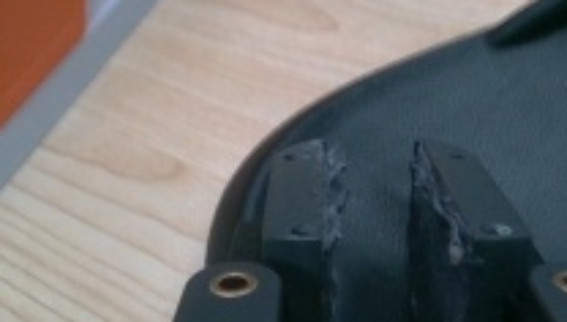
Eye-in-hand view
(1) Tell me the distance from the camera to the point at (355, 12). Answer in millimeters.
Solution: 167
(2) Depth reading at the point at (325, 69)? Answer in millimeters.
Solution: 158
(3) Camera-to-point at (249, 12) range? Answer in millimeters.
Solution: 174
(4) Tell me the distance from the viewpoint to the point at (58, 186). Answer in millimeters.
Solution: 154
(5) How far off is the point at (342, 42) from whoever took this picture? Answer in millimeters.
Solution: 162
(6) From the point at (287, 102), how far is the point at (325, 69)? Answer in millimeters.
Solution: 14
